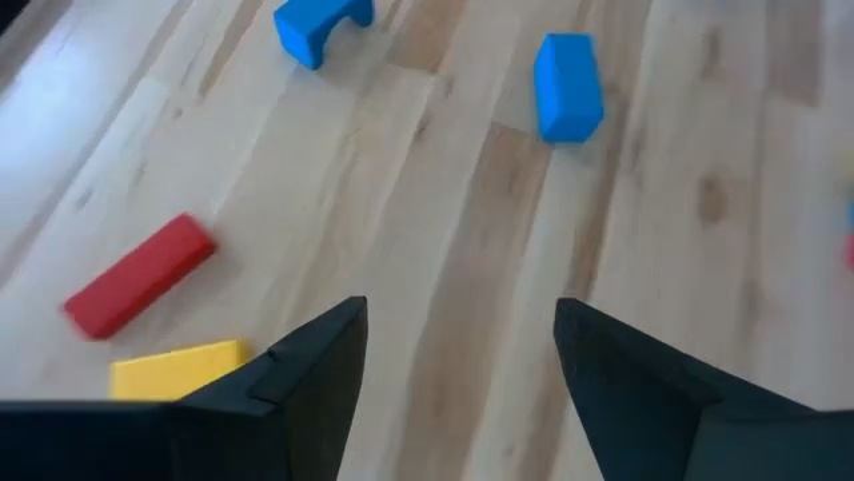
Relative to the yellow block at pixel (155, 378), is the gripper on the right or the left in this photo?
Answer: right
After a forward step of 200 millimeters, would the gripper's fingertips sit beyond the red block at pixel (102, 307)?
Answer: Yes
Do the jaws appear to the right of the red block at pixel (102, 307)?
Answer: Yes
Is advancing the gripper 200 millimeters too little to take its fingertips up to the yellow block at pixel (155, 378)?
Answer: No
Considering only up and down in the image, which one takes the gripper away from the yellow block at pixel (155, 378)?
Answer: up
